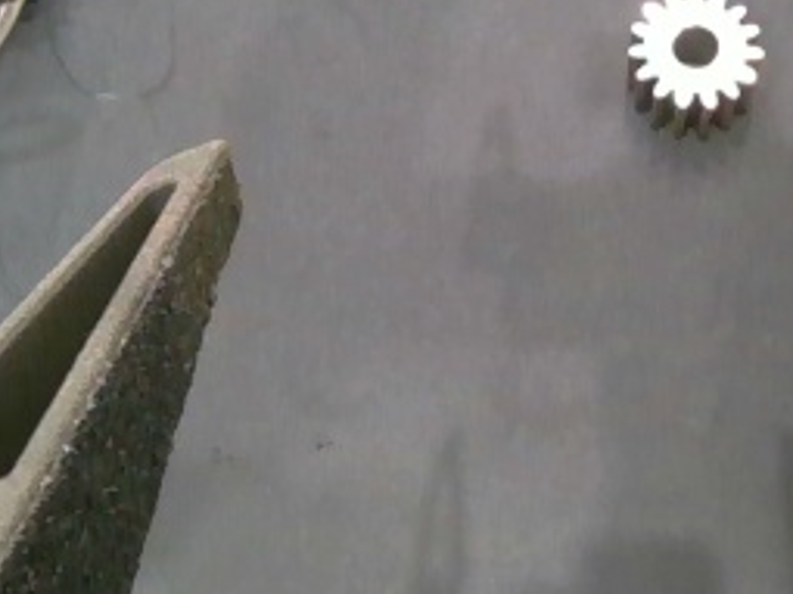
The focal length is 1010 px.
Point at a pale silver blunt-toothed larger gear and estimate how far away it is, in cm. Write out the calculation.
Pixel: (695, 51)
Edge pixels: (629, 62), (754, 62)
Span in pixels = 754 - 629 = 125 px
True span ≈ 3.9 cm
Distance = focal length × true span / span in pixels = 1010 × 3.9 / 125 = 31.5 cm
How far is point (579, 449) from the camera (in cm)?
31.3
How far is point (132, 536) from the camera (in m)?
0.09
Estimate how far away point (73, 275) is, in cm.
9.7
